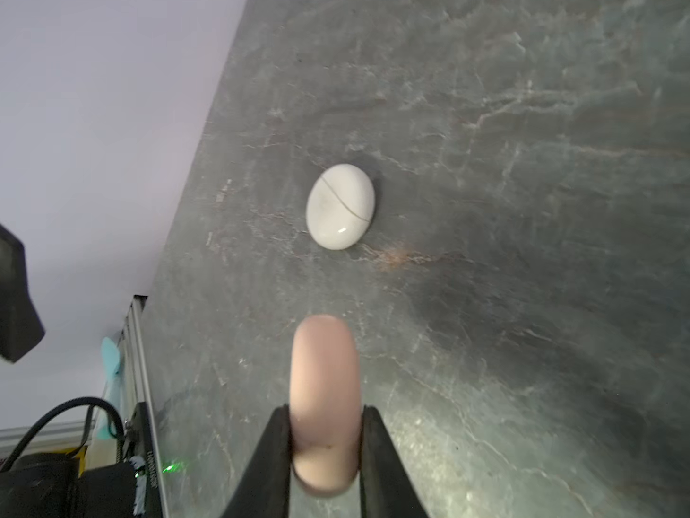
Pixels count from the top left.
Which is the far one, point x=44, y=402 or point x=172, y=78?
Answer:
point x=44, y=402
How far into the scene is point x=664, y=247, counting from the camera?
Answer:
~4.2 inches
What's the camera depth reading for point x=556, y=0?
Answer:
~5.4 inches
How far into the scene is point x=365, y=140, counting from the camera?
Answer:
~8.2 inches
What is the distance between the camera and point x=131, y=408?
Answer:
~18.7 inches
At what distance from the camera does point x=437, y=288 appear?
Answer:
~6.2 inches
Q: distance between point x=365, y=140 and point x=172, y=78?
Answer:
~15.9 inches
